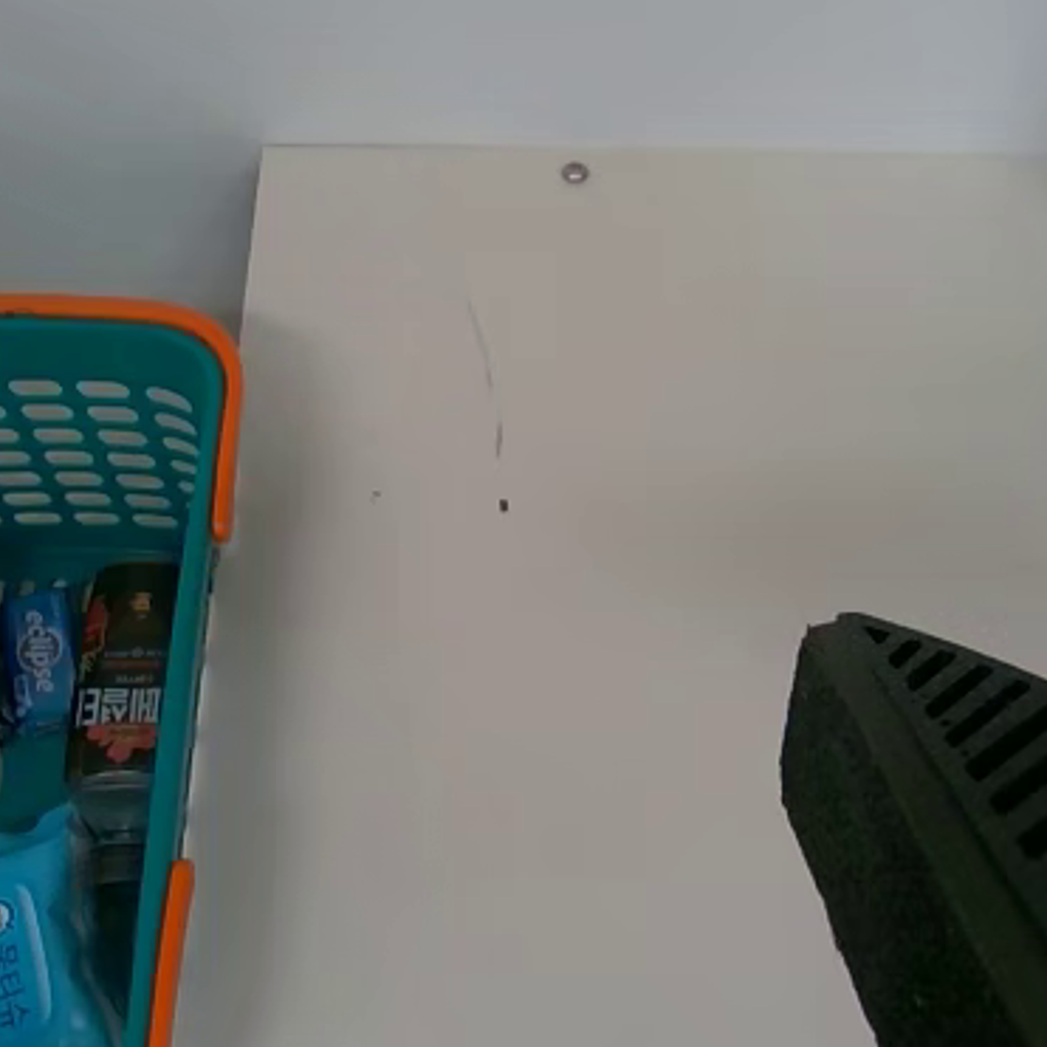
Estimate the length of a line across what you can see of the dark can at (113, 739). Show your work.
Physical size ≈ 13.7 cm
Opposite edges: (102, 836), (134, 562)
Apparent size = √((134 − 102)² + (836 − 562)²) = 276 px
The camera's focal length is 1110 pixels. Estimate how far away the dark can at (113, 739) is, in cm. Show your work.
Depth = focal length × physical size / apparent size = 1110 × 13.7 / 276 = 55.1 cm
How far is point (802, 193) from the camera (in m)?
0.59
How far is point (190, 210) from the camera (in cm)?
63.1
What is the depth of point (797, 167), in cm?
59.5
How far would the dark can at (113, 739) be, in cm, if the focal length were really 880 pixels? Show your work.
Depth = focal length × physical size / apparent size = 880 × 13.7 / 276 = 43.7 cm
